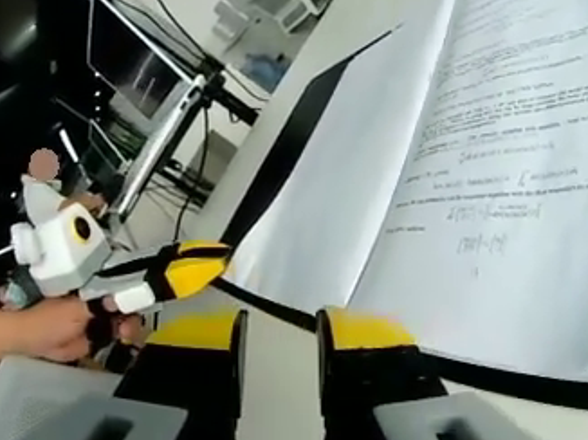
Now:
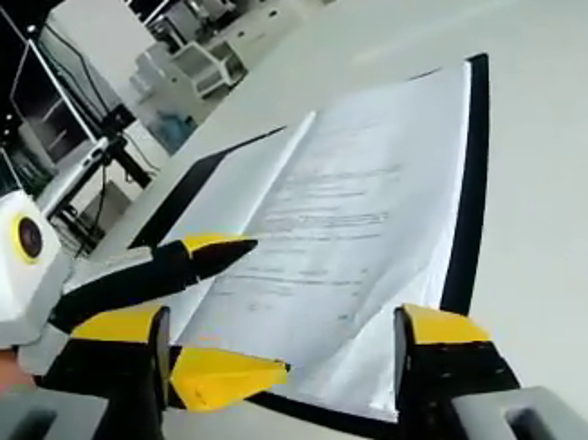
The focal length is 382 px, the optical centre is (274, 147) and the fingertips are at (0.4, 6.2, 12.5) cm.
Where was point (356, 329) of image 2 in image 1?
out of view
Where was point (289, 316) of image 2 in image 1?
[539, 247]
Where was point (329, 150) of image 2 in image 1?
[499, 20]
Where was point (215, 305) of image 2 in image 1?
[400, 248]
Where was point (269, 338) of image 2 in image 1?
[517, 286]
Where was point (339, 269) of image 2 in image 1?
out of view
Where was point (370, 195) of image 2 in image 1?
out of view
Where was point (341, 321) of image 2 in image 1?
out of view
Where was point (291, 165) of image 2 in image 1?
[450, 48]
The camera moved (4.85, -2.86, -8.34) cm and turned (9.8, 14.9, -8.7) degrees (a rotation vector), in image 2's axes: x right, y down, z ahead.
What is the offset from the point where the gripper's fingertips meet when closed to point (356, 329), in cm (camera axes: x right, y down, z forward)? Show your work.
Match in image 1: out of view, so can't triangulate
Estimated depth: about 16.7 cm
Right of the camera: about 4.0 cm
Down from the camera: about 8.8 cm
From the fingertips = (right, down, depth) - fingertips = (4.0, 8.8, 16.7) - (0.4, 6.2, 12.5) = (3.6, 2.6, 4.2) cm
Would closing now pinch that exact spot? no
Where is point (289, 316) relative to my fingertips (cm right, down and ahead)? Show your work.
Match in image 1: (539, 247)
Lens distortion: too large to triangulate
Estimated depth: about 20.4 cm
Right of the camera: about 0.9 cm
Down from the camera: about 9.7 cm
From the fingertips = (right, down, depth) - fingertips = (0.9, 9.7, 20.4) - (0.4, 6.2, 12.5) = (0.5, 3.5, 7.9) cm
Would closing now pinch that exact spot? no
